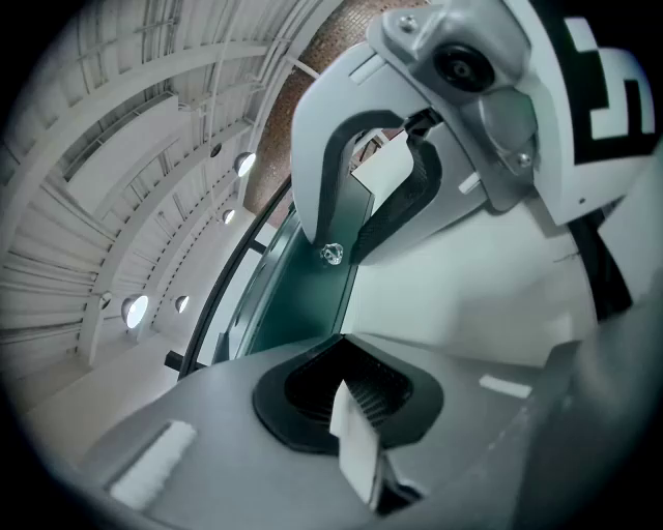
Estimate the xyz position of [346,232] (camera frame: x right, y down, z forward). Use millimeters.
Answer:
(14, -34, 165)

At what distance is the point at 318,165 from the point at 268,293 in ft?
0.29

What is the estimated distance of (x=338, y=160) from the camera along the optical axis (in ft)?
0.24

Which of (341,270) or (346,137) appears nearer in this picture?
(346,137)

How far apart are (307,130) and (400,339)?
14.4 cm

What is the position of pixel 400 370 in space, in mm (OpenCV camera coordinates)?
(32, 51, 64)

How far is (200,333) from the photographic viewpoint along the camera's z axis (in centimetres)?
71.2

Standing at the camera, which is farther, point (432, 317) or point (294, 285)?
point (294, 285)

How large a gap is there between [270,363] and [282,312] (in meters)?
0.04

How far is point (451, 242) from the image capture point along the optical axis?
93mm

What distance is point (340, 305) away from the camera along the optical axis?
14.3 centimetres

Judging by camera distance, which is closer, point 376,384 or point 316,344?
point 376,384

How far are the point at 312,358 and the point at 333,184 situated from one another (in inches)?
3.89

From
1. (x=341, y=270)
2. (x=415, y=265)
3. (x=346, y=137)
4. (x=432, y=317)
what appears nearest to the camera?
(x=346, y=137)

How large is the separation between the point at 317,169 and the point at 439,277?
10.0cm

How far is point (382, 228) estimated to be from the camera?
0.335 ft

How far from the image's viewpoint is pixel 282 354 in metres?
0.08

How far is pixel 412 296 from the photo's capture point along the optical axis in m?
0.10

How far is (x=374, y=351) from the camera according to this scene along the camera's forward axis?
85 millimetres

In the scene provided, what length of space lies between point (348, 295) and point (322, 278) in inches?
1.36

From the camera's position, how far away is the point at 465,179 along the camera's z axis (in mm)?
62

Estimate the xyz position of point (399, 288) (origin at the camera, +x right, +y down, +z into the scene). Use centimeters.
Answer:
(5.1, 1.9, 11.6)

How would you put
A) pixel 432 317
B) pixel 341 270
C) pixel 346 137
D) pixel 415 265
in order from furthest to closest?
1. pixel 341 270
2. pixel 415 265
3. pixel 432 317
4. pixel 346 137
